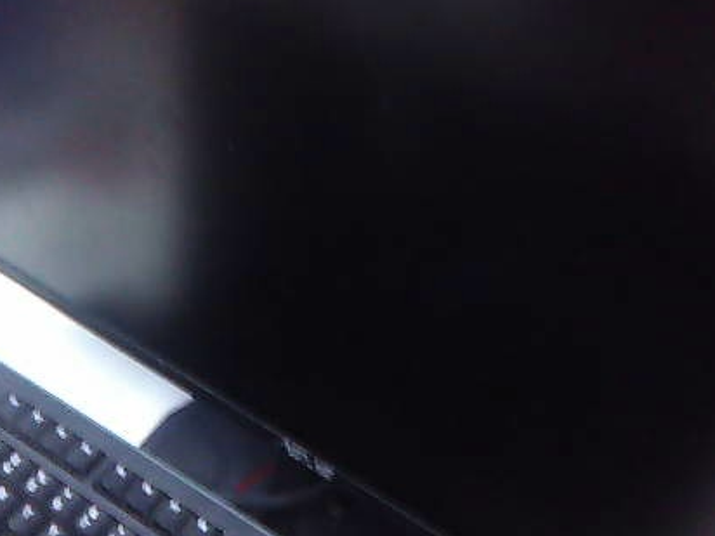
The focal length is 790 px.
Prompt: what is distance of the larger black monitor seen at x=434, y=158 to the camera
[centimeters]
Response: 23 centimeters.

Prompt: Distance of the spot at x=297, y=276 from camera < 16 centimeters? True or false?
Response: False.

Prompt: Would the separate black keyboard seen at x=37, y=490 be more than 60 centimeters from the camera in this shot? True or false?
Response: False.

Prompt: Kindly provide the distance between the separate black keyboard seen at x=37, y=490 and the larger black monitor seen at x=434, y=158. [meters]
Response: 0.31 meters.

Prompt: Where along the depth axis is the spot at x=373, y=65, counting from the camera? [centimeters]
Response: 23 centimeters.

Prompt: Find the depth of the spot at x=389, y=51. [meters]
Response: 0.22 meters.

